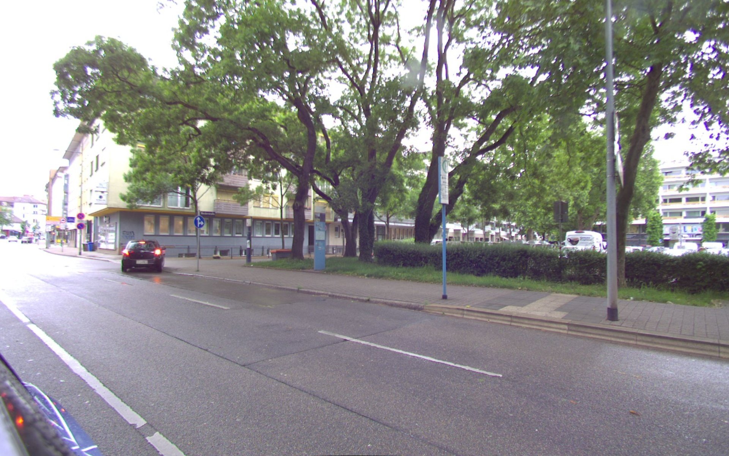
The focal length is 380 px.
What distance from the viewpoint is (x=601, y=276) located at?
12115 mm

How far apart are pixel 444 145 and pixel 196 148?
1544 centimetres

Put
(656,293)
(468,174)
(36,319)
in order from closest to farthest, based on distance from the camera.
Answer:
(36,319)
(656,293)
(468,174)

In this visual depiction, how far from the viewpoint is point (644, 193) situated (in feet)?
163

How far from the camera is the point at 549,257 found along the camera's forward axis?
511 inches

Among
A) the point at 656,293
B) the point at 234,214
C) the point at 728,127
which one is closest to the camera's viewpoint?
the point at 656,293

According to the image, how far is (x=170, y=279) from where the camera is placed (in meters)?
15.1

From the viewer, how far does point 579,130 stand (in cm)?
1017

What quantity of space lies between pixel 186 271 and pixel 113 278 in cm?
407

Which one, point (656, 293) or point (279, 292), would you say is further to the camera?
point (279, 292)

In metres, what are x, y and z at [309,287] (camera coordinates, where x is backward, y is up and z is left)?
(-12.05, -1.86, 1.58)

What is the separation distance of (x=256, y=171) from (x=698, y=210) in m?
92.1

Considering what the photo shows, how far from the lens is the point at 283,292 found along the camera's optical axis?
38.8ft

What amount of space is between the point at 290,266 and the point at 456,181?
425 inches

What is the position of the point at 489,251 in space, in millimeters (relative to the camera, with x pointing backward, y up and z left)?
(-14063, -905, -4855)

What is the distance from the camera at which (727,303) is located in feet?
27.6

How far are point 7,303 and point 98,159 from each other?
110 feet

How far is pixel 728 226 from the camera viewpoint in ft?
247

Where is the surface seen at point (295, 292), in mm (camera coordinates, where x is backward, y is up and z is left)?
(-11683, -1974, 1968)

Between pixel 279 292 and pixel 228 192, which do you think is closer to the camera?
pixel 279 292

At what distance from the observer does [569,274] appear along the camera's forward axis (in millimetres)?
12442

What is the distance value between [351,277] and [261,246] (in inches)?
1210

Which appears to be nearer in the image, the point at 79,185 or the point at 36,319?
the point at 36,319
